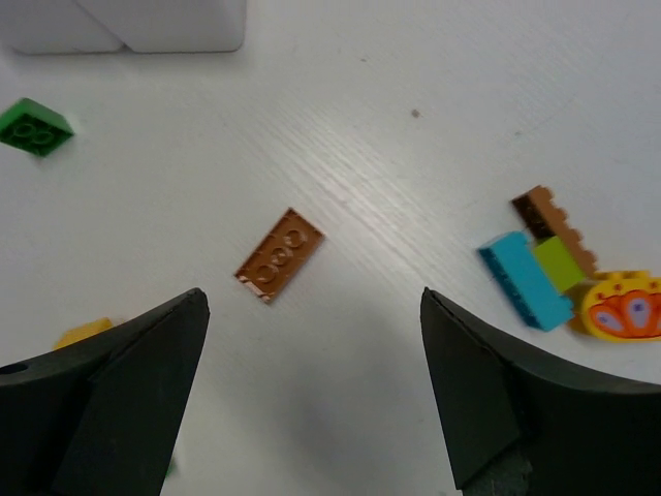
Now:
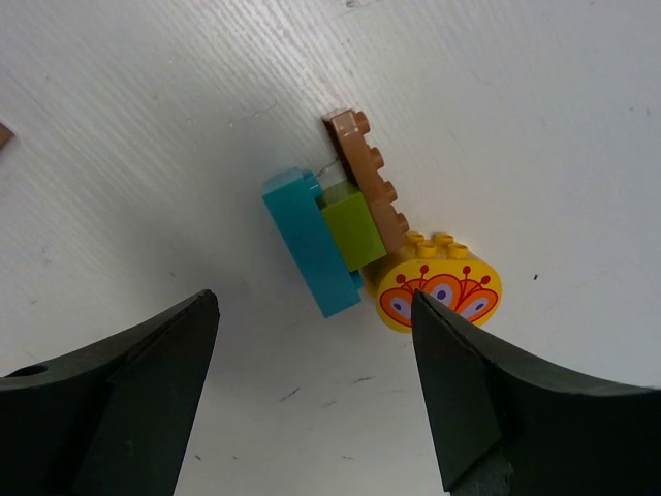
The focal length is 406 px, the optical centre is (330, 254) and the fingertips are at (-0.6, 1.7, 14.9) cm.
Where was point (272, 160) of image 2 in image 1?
[482, 233]
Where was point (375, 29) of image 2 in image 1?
[536, 144]
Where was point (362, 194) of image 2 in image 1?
[557, 237]
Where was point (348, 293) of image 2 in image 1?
[562, 312]
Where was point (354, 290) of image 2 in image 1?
[566, 309]
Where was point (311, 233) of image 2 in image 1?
[527, 267]
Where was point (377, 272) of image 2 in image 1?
[580, 293]
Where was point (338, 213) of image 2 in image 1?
[544, 251]
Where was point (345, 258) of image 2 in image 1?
[555, 285]
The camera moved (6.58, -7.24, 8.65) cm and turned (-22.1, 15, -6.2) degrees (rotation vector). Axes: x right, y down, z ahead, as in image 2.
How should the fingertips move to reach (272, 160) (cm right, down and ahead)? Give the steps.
Same point in image 1: (482, 233)
Lens distortion: small
Corrected for the turn = (482, 233) rotated by (22.1, -15, 6.2) degrees = (387, 83)
Parallax in x = 387 - 272 = 115 px
Pixels from centre = 387 - 330 = 57 px
Depth = (focal length * move right - pixels from centre * move ahead) / parallax = (406 * 6.58 - 57 * 8.65) / 115 = (2671.48 - 493.05) / 115 = 2178.43 / 115 = 18.9 cm
Right of the camera = (x - centre x) * depth / focal length = (272 - 330) * 18.9 / 406 = -2.7 cm
Down from the camera = (y - centre y) * depth / focal length = (160 - 254) * 18.9 / 406 = -4.4 cm
Offset = (right, down, depth) - fingertips = (-2.7, -4.4, 18.9) - (-0.6, 1.7, 14.9) = (-2.1, -6.1, 4.0) cm
Between the fingers? no
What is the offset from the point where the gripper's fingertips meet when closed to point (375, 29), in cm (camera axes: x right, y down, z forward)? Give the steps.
Same point in image 1: (536, 144)
Lens distortion: small
Corrected for the turn = (536, 144) rotated by (22.1, -15, 6.2) degrees = (459, -10)
Parallax in x = 459 - 375 = 84 px
Pixels from centre = 459 - 330 = 129 px
Depth = (focal length * move right - pixels from centre * move ahead) / parallax = (406 * 6.58 - 129 * 8.65) / 84 = (2671.48 - 1115.85) / 84 = 1555.63 / 84 = 18.5 cm
Right of the camera: about 2.1 cm
Down from the camera: about -10.4 cm
Offset = (right, down, depth) - fingertips = (2.1, -10.4, 18.5) - (-0.6, 1.7, 14.9) = (2.7, -12.1, 3.6) cm
Between the fingers? no
